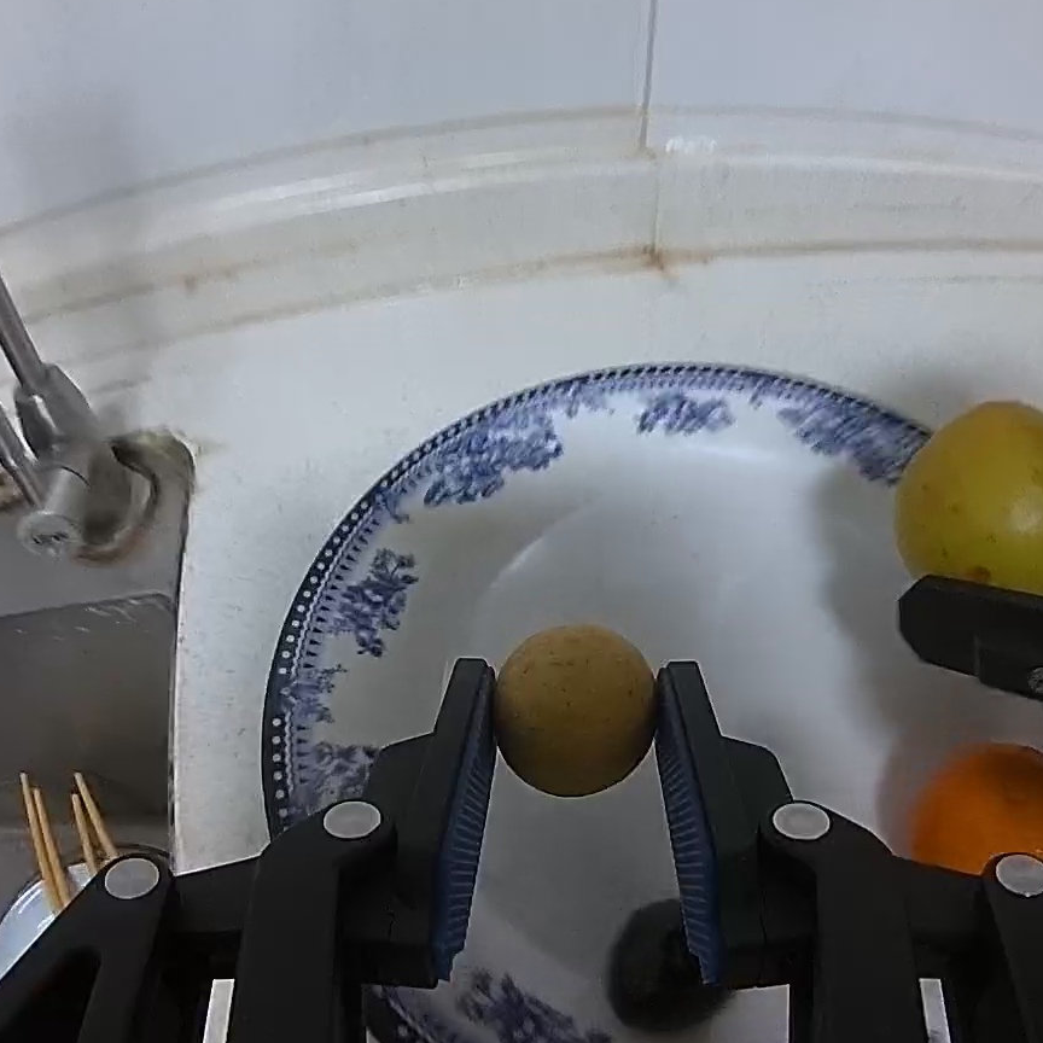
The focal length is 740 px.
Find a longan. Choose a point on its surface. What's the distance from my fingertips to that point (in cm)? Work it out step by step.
Where the fingertips would meet: at (572, 688), depth ≈ 13.1 cm
Longan: at (575, 726), depth ≈ 10.4 cm
Forward = object depth − fingertip depth = 10.4 − 13.1 = -2.7 cm
Right of the fingertips ≈ 0.0 cm
Down from the fingertips ≈ -0.1 cm
Distance = √(forward² + right² + down²) = √((-2.7)² + 0.0² + (-0.1)²) = 2.7 cm
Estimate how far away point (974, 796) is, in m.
0.123
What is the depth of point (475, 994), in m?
0.117
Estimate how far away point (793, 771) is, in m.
0.156
